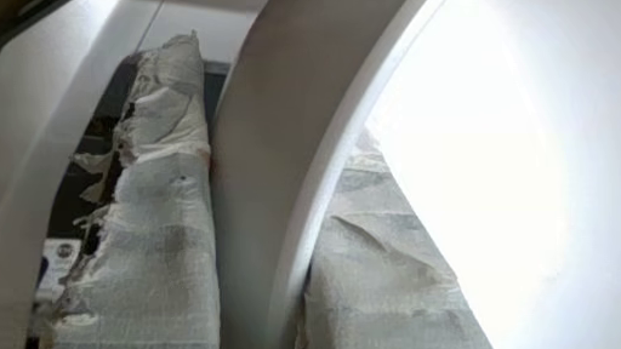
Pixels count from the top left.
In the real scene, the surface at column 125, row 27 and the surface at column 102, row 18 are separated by 0.7 in, point to point.
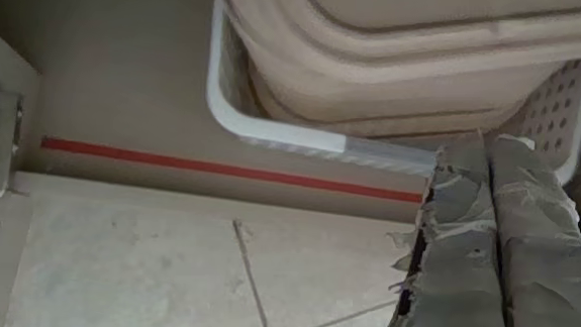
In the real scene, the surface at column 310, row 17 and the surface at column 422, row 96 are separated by 4.9 in, point to point.
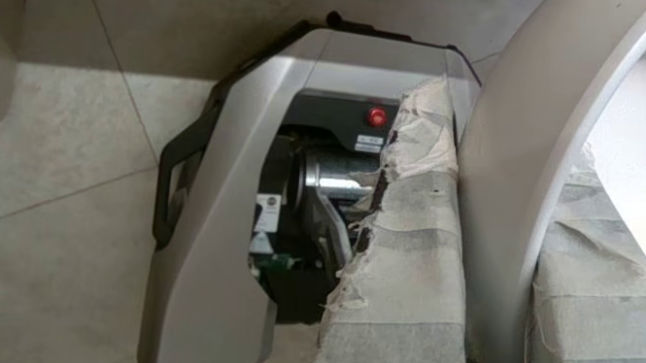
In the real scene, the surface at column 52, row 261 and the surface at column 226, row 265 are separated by 14.3 in, point to point.
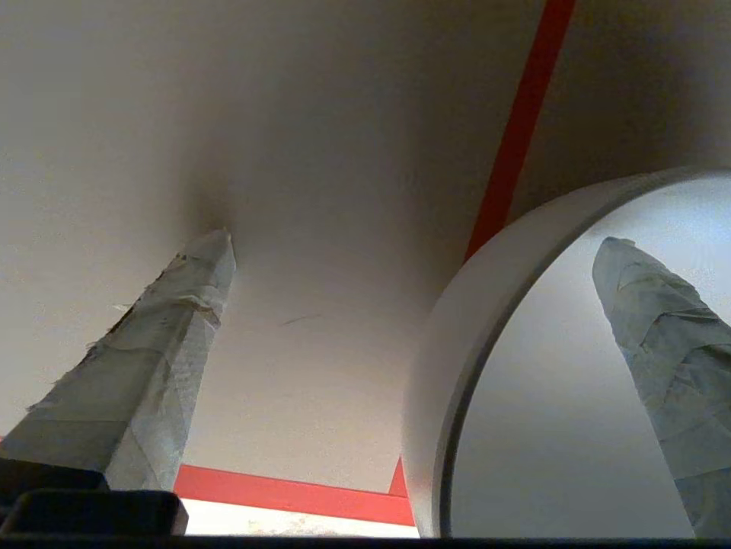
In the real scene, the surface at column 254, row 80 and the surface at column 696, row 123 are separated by 5.0 in, point to point.
